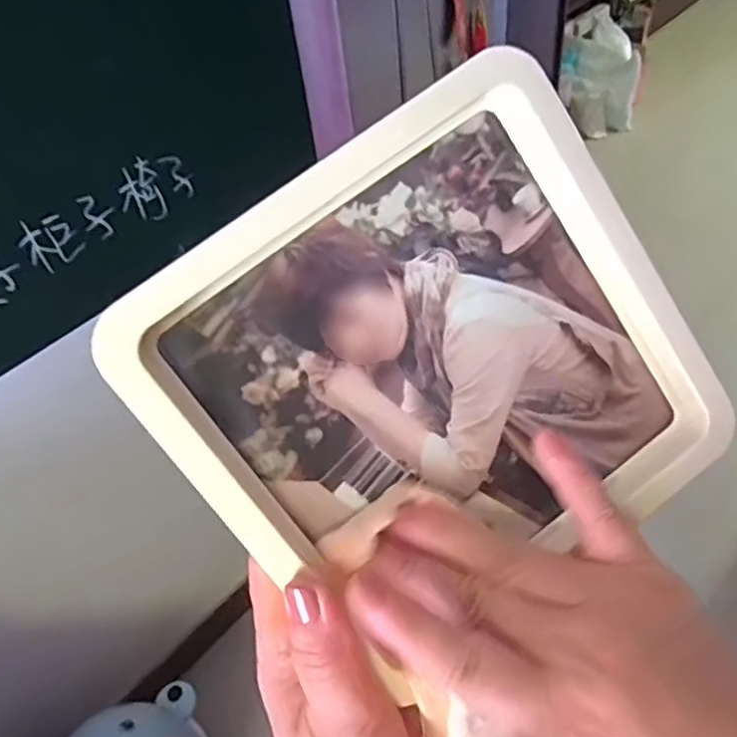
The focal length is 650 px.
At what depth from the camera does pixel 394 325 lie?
240 millimetres

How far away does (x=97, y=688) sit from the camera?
4.070 feet

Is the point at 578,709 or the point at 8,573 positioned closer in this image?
the point at 578,709

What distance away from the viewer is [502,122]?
23.5 centimetres

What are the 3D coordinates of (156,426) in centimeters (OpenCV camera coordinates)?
(-6.7, 1.8, 21.1)

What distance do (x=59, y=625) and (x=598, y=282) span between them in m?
1.255

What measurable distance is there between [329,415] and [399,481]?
0.037 m

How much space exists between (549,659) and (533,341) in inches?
4.45

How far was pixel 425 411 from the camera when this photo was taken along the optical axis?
0.806 feet

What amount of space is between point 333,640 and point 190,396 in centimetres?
9.4

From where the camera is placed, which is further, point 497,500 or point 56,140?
point 56,140

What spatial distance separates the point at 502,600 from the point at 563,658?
1.04 inches

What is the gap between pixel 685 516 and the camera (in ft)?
5.153

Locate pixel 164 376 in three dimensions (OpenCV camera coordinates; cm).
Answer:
(-6.7, 0.3, 22.0)

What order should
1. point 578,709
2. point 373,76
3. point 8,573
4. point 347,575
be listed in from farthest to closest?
point 8,573 > point 373,76 > point 347,575 > point 578,709

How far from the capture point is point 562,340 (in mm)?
254

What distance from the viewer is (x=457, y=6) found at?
0.771 metres

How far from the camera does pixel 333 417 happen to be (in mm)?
239

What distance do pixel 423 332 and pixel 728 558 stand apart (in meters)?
1.608

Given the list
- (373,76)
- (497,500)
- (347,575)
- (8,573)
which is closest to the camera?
(347,575)

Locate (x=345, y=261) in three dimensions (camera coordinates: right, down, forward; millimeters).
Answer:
(-8, -38, 233)

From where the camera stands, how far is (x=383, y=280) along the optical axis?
0.778 ft

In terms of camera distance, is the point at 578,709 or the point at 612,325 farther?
the point at 612,325
